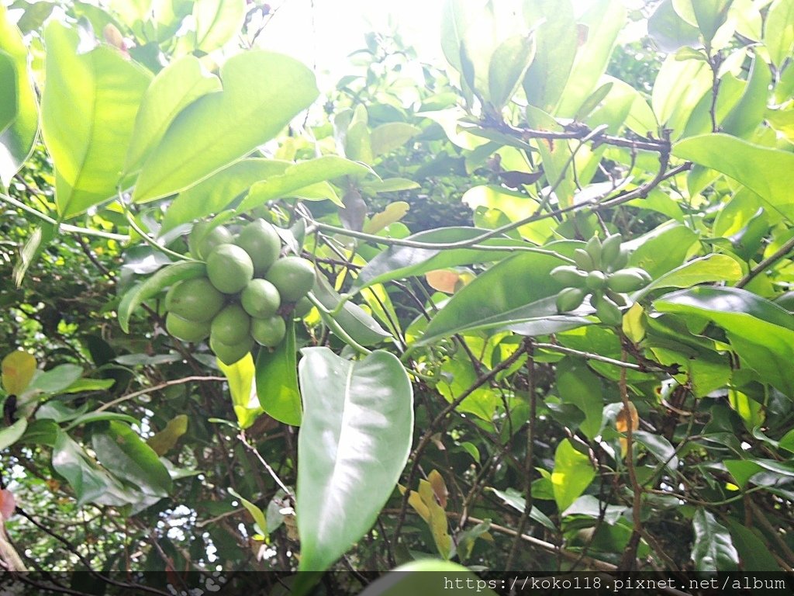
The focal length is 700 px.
Prompt: Camera-to-unripe green fruit near (194, 299) range?
Response: 240 millimeters, roughly.

Prompt: To pick up the green fruit cluster near (238, 291), how wide is it across?
Response: It's about 50 millimeters across.

Prompt: Edge to edge, how wide is the unripe green fruit near (194, 299)?
Response: About 15 millimeters.

Prompt: Estimate the distance that separates the unripe green fruit near (194, 299) and the green fruit cluster near (238, 291).
Response: Close to 15 millimeters.

Prompt: Guess how far the green fruit cluster near (238, 291) is from the lens.
Response: Around 242 millimeters.

